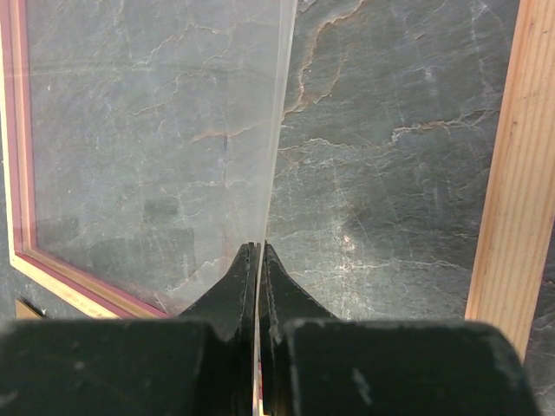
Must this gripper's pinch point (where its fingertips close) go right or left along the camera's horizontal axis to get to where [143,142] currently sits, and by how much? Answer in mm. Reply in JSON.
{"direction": "left", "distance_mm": 86}

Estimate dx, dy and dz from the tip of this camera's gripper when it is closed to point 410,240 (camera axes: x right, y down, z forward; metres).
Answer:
(0.064, -0.004, 0.010)

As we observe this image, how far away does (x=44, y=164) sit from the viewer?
0.35 meters

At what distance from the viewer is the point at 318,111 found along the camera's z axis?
0.18 m

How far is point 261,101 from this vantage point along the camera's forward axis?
0.20m

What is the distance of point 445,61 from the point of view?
14.5cm

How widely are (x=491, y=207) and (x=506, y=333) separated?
0.04m

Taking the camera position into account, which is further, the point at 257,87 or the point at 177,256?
the point at 177,256

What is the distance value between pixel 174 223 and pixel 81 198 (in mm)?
125

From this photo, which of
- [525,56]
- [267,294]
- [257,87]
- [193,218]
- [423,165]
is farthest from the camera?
[193,218]

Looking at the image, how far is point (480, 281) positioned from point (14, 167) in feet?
1.34

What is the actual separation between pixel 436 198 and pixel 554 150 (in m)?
0.04

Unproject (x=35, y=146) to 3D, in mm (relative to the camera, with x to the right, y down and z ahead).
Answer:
(-240, -61, 359)

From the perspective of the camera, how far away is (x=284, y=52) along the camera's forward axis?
185mm

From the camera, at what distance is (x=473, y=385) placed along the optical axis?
31 mm

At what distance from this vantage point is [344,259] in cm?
17.8

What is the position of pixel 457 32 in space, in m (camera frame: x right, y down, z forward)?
(0.067, -0.065, 0.142)

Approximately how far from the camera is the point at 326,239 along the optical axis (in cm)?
18.3

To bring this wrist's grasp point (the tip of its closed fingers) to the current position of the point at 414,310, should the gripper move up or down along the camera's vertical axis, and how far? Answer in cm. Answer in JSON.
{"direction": "down", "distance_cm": 2.7}

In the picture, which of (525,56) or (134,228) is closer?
(525,56)

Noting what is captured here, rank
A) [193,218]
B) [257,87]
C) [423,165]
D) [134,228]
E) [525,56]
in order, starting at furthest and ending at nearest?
[134,228] → [193,218] → [257,87] → [423,165] → [525,56]

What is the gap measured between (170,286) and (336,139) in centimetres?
15.6

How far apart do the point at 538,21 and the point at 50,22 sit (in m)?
0.36

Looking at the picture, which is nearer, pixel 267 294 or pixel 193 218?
pixel 267 294

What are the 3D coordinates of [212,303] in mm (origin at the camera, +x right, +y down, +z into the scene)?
(-15, 22, 85)

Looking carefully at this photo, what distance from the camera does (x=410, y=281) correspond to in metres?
0.16

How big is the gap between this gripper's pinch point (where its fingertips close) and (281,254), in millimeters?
51
